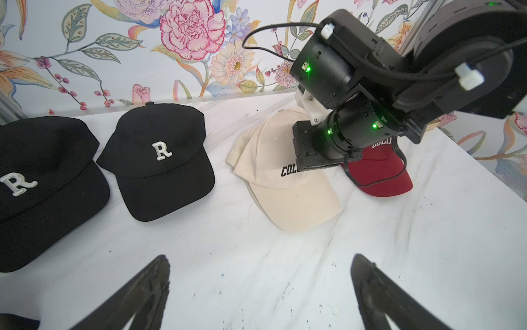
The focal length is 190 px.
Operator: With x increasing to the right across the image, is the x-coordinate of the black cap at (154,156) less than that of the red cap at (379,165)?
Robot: yes
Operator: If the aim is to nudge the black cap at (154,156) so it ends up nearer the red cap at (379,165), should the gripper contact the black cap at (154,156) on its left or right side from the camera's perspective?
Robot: left
